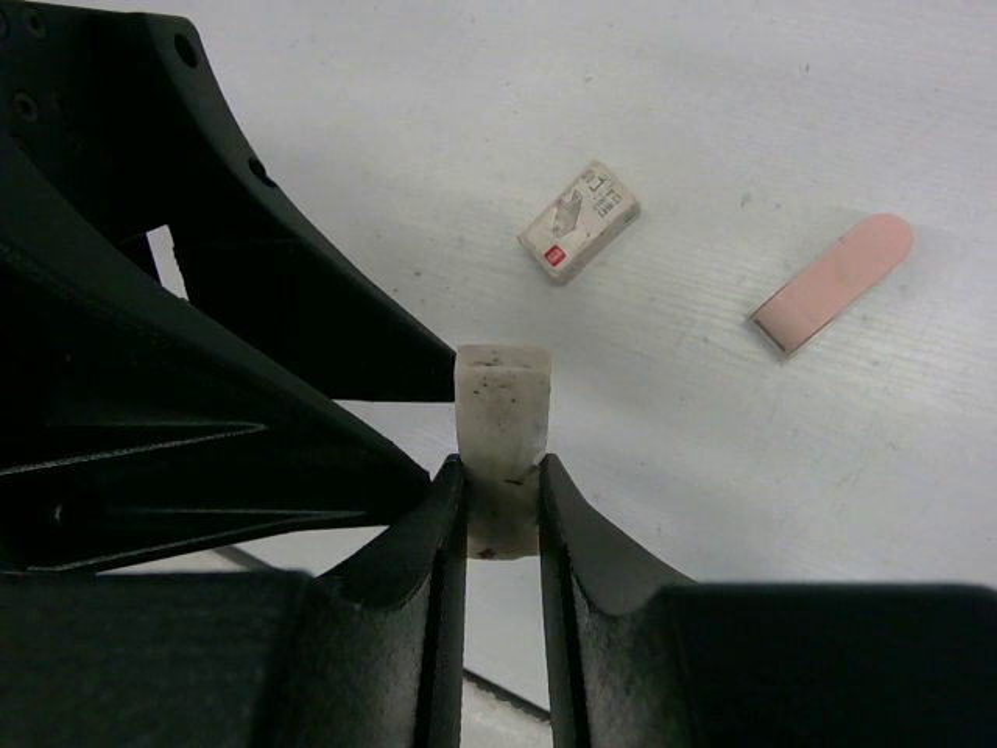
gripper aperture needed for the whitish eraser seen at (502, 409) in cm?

1.9

